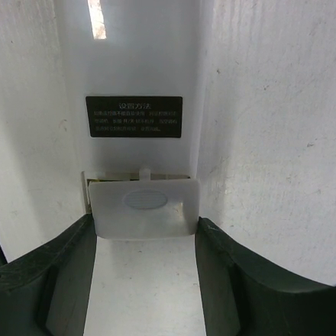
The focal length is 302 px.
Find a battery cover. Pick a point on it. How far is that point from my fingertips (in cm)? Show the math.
Where the fingertips would meet: at (146, 220), depth ~ 14.9 cm
Battery cover: at (146, 208), depth ~ 13.3 cm
Forward = object depth - fingertip depth = 13.3 - 14.9 = -1.6 cm
Right of the fingertips ~ 0.0 cm
Down from the fingertips ~ -0.7 cm
Total distance = sqrt(forward**2 + right**2 + down**2) = sqrt((-1.6)**2 + 0.0**2 + (-0.7)**2) = 1.7 cm
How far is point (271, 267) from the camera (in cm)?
8.2
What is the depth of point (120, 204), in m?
0.132
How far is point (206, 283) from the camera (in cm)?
11.1
